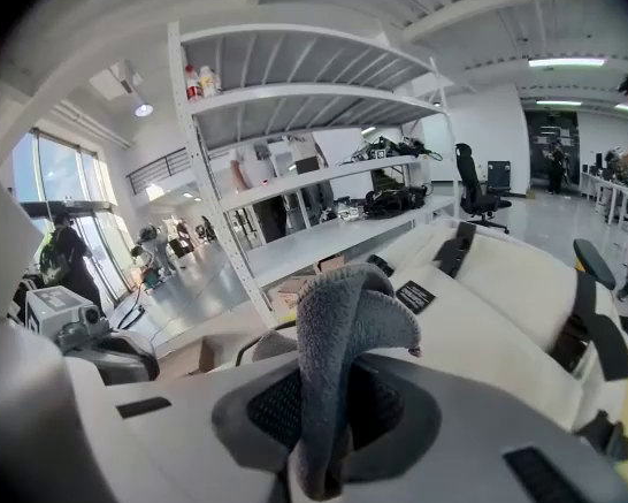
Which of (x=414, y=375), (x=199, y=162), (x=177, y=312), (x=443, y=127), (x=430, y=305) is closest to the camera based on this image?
(x=414, y=375)

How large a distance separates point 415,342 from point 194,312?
196.1 cm

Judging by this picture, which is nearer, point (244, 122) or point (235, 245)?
point (235, 245)

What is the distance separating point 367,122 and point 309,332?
1.873 meters

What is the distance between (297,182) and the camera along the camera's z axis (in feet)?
2.499

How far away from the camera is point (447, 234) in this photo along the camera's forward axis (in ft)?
0.731

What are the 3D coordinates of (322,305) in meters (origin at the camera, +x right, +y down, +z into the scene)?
(0.004, 0.025, 0.076)

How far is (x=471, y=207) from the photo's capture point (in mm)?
1584

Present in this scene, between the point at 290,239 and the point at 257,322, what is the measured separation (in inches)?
32.07

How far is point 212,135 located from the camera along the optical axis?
84.9cm

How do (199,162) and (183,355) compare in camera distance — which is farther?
(183,355)

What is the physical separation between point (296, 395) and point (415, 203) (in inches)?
58.64

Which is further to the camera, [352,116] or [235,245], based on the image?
[352,116]

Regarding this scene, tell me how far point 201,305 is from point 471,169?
320.5 centimetres

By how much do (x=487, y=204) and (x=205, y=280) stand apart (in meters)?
3.745

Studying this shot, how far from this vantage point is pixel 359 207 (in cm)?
126.0

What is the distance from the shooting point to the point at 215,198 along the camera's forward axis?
0.639m

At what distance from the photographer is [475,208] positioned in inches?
61.10

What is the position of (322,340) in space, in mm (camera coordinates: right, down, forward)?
(3, 40, 72)

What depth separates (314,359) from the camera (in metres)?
0.071

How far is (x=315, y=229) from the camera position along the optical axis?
132.8 cm

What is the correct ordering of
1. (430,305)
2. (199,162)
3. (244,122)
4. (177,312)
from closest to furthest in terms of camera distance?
(430,305), (199,162), (244,122), (177,312)

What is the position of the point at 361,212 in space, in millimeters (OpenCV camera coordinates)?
(360, -303, 1285)
